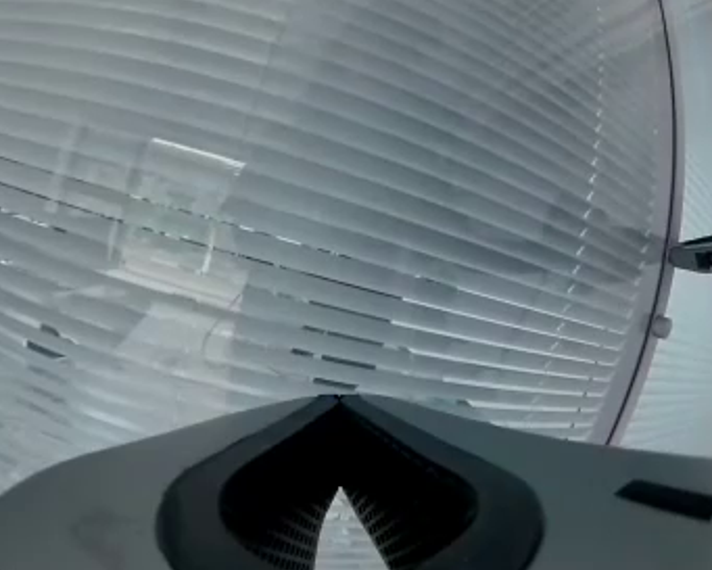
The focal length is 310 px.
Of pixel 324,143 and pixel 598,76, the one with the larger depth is pixel 598,76.
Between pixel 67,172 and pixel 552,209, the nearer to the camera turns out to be pixel 67,172.
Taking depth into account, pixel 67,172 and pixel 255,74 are 171 millimeters apart.
